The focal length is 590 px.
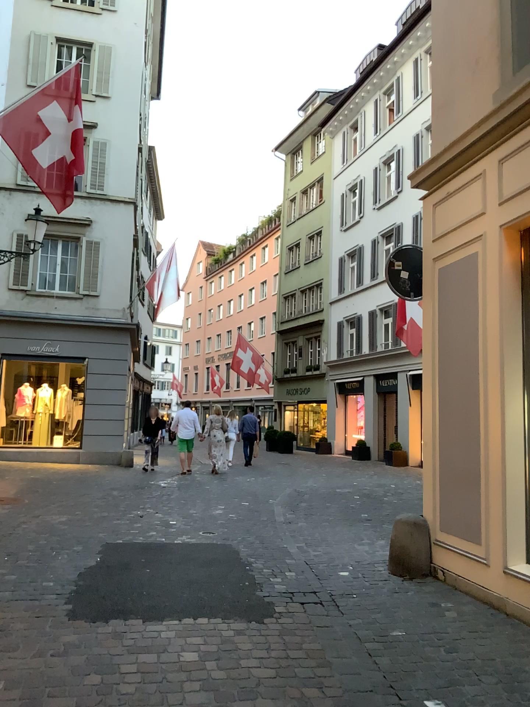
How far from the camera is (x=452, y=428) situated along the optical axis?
192 inches

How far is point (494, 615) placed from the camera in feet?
13.0

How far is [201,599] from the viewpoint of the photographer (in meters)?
4.13

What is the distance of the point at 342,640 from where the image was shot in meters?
3.54

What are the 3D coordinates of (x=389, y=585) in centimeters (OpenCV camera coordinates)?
(96, 183, 449)

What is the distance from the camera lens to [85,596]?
4109 millimetres

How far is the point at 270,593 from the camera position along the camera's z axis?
4.28 m

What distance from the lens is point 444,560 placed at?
473 cm

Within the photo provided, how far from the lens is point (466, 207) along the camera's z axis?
16.0 ft

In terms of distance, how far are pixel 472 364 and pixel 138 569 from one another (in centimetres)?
312

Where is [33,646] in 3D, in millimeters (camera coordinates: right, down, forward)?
(-1280, 1665, 3258)

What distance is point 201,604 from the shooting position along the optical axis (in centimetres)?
403

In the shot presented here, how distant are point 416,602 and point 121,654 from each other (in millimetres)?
2100

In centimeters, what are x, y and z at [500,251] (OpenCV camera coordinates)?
(178, -71, 444)
